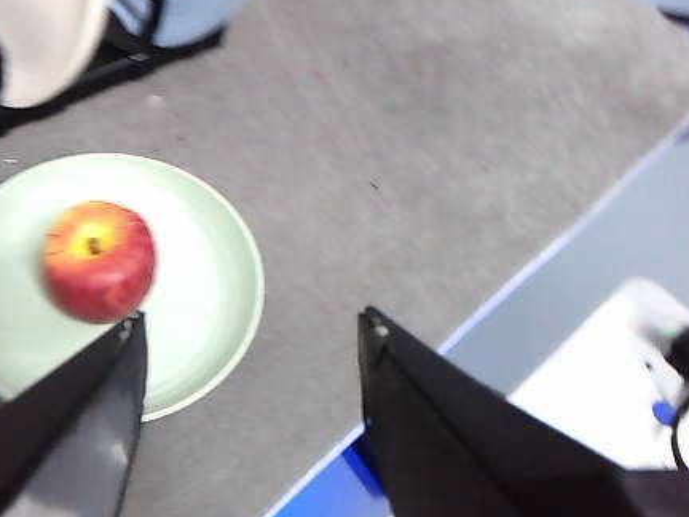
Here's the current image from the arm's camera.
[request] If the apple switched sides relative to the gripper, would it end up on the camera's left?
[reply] no
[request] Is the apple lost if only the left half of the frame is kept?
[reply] no
